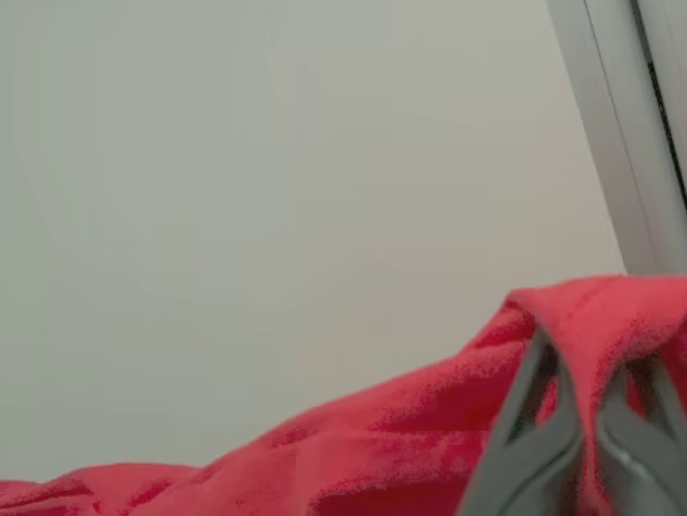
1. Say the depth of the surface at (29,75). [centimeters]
64.1 cm
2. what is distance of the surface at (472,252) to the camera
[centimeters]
43.1 cm
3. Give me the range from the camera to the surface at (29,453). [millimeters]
843 mm
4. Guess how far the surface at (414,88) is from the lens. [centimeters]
42.5 cm
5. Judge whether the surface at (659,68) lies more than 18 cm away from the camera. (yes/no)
Yes
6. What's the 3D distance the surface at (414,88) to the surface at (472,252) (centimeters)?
9.8 cm
